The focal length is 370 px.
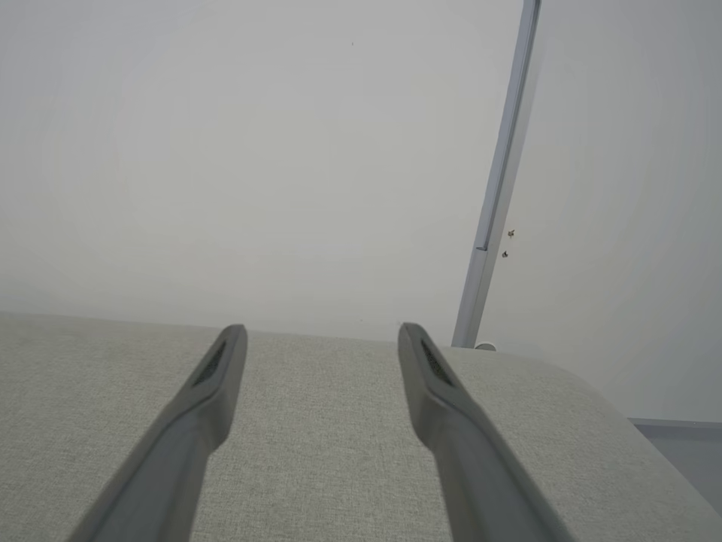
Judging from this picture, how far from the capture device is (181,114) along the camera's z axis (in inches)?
20.44

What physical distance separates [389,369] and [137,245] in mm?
453

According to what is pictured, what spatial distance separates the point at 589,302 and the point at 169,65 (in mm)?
837

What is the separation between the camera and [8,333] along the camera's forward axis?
39.5cm

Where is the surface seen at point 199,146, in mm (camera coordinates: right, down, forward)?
(-243, -188, 536)

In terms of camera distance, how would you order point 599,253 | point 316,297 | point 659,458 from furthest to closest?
point 599,253 > point 316,297 > point 659,458

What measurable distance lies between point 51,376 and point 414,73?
23.02 inches

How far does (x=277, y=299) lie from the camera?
635mm

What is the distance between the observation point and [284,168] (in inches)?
22.22

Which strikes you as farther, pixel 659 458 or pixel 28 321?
pixel 28 321

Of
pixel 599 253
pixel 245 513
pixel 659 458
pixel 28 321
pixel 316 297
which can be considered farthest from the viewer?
pixel 599 253

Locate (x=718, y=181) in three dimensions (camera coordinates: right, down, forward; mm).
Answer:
(630, -159, 713)

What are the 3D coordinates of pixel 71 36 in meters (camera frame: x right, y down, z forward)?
(-0.406, -0.333, 0.466)

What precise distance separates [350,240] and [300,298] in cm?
13.2

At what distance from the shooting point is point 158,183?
0.546m

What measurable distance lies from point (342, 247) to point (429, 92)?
0.862 feet

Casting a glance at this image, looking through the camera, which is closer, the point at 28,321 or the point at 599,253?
the point at 28,321

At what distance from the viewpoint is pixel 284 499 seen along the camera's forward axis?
0.837ft

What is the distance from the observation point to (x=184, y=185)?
1.813ft

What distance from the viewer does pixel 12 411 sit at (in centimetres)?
28.2

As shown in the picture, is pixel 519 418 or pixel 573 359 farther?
pixel 573 359

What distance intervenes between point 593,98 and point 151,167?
28.10 inches

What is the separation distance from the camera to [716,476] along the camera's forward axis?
3.028 ft
